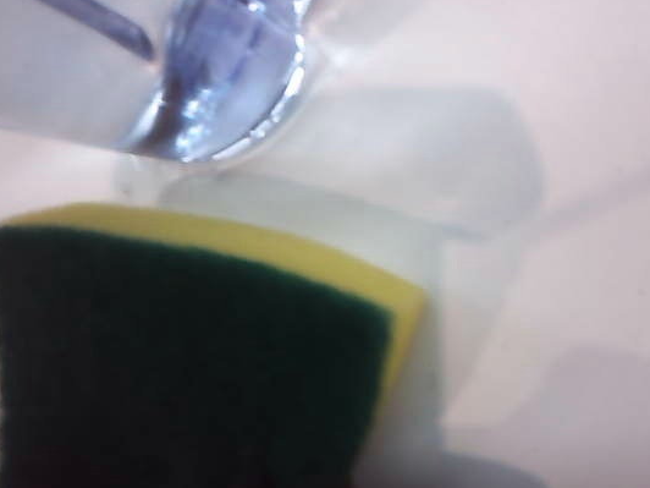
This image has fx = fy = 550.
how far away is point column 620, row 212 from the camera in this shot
73 millimetres, roughly.
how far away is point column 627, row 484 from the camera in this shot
73 millimetres, roughly.
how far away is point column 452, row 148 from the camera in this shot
81 millimetres, roughly.
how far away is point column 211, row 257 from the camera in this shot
93 millimetres, roughly.
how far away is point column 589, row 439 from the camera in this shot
75 millimetres, roughly.
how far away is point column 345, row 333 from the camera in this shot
84 millimetres, roughly.
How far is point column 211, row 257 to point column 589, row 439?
Somewhere around 63 millimetres.
